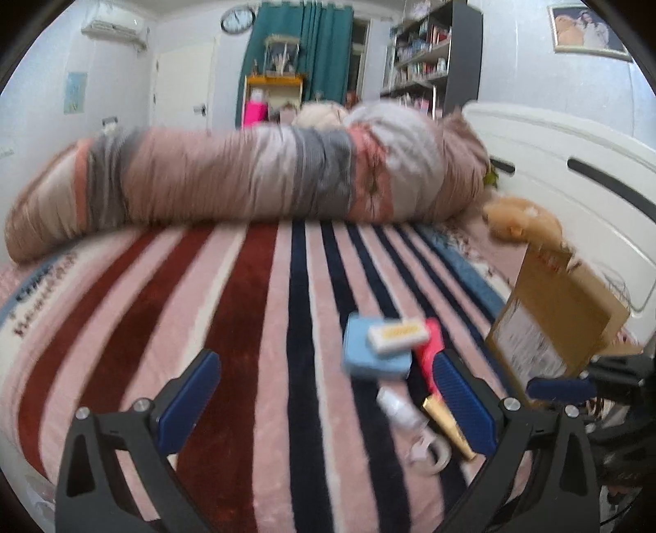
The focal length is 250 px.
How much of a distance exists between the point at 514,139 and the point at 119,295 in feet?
4.846

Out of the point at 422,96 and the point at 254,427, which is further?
the point at 422,96

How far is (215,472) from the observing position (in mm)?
155

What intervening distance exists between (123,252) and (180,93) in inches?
118.18

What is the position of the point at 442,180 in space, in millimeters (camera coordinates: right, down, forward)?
(308, -261, 587)

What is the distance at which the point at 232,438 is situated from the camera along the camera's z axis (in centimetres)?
18.8

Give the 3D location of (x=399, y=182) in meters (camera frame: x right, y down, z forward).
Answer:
(0.181, -0.241, 0.583)

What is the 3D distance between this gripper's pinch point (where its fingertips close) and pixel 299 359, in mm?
169

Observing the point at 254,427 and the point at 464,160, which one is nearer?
the point at 254,427

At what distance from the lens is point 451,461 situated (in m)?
0.183

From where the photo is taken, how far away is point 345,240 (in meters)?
0.585

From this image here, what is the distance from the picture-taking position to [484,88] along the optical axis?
40.76 inches

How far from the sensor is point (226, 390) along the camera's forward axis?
23.3 centimetres

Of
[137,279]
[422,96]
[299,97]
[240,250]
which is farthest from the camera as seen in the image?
[299,97]

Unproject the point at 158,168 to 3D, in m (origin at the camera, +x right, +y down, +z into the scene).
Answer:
(-0.377, -0.244, 0.431)

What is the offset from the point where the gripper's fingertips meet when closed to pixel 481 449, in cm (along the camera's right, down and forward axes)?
(5.2, 2.3, -7.3)

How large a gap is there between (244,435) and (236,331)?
0.471 feet

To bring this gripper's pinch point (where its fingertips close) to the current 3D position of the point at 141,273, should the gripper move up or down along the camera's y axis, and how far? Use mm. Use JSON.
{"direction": "up", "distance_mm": 42}

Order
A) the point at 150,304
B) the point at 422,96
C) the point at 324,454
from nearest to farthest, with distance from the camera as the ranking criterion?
1. the point at 324,454
2. the point at 150,304
3. the point at 422,96

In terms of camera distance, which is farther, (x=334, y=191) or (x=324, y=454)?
(x=334, y=191)

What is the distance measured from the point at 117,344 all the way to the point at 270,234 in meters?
0.400

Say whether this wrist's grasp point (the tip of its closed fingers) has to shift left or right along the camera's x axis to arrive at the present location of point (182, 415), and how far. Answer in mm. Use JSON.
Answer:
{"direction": "left", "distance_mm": 49}

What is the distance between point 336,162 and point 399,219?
0.243 metres

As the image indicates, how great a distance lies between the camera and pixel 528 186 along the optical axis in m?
0.756

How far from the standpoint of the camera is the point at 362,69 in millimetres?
2170

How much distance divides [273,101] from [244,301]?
108.65 inches

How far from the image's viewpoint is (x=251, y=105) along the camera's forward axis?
2.022 meters
